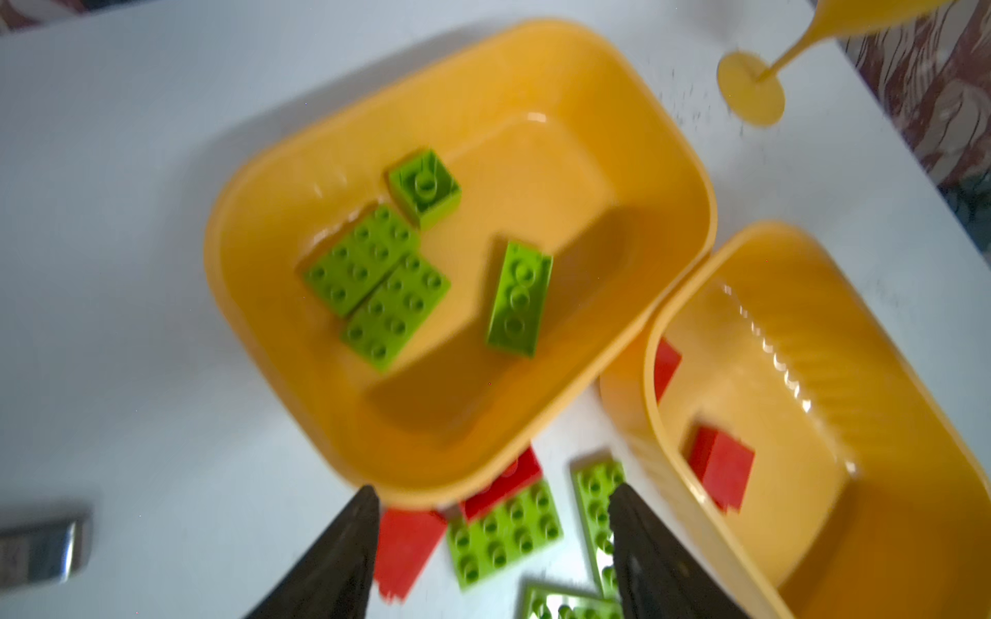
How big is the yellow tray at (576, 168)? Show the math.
Real size ≈ 24.3 cm
Edge pixels: (274, 389), (666, 114)
Size in the image = √((666 − 274)² + (389 − 114)²) = 479 px
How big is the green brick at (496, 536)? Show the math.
Real size ≈ 6.2 cm
Edge pixels: (452, 558), (555, 509)
Size in the image = √((555 − 452)² + (558 − 509)²) = 114 px
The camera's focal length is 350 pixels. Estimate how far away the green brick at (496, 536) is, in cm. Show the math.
Distance = focal length × real size ÷ size in the image = 350 × 6.2 ÷ 114 = 19.0 cm
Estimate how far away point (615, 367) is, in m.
0.20
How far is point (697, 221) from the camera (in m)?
0.21
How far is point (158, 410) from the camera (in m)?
0.18
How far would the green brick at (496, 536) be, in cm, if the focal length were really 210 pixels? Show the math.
Distance = focal length × real size ÷ size in the image = 210 × 6.2 ÷ 114 = 11.4 cm
